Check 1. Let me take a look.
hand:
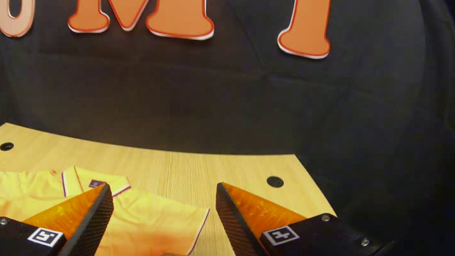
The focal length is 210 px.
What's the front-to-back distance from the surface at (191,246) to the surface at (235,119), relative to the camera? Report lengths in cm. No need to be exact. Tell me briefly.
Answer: Something like 24 cm.
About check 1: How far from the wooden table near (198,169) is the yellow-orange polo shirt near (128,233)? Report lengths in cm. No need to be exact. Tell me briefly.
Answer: 28 cm or so.
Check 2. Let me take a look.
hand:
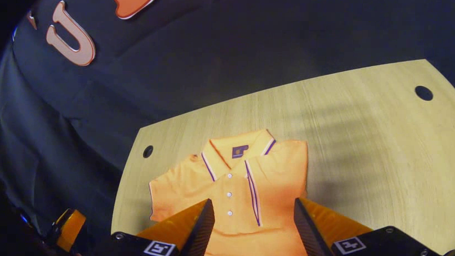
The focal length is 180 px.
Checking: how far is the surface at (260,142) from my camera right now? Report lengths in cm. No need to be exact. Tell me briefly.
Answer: Approximately 35 cm.
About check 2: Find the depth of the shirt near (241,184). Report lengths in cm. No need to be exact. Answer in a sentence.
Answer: The camera is 31 cm from the shirt near (241,184).
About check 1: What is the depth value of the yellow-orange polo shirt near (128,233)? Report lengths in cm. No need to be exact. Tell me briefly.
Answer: Looks like 29 cm.
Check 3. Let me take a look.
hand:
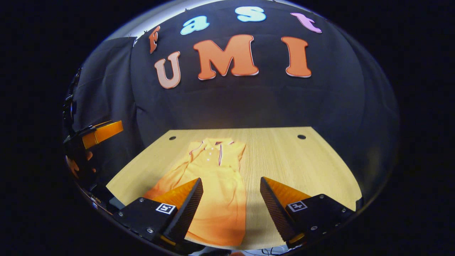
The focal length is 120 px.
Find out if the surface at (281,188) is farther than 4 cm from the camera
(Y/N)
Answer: Y
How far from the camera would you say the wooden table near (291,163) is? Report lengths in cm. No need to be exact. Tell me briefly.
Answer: About 36 cm.
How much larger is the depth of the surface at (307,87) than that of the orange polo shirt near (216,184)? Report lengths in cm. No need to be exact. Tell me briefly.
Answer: Approximately 18 cm.
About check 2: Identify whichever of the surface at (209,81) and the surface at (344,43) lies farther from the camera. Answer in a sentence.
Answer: The surface at (209,81) sits farther back.
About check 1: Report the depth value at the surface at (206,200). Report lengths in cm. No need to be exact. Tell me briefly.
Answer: Depth: 44 cm.
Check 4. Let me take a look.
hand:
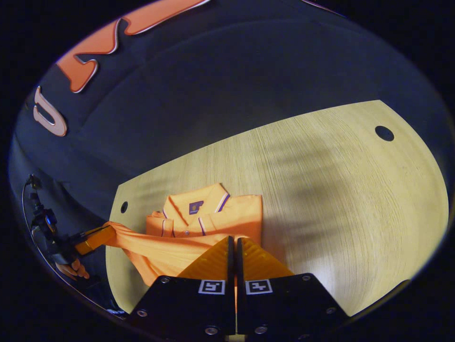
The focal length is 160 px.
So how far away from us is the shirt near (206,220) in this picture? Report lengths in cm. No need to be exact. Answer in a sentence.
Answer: I'd say 26 cm.
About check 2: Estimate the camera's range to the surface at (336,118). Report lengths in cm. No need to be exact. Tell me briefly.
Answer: Roughly 31 cm from the viewpoint.
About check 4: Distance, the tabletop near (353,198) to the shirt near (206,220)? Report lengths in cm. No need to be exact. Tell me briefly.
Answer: approx 26 cm
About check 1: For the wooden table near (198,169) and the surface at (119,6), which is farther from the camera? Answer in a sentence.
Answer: It's the wooden table near (198,169).
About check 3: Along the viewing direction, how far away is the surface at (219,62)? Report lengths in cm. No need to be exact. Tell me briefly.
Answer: Approximately 53 cm.
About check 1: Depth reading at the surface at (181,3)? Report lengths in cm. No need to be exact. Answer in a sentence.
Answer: It's about 35 cm away.
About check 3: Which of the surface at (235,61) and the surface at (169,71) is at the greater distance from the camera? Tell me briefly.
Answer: Farther: the surface at (169,71)
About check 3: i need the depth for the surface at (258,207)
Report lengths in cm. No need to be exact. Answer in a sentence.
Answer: It's about 22 cm away.
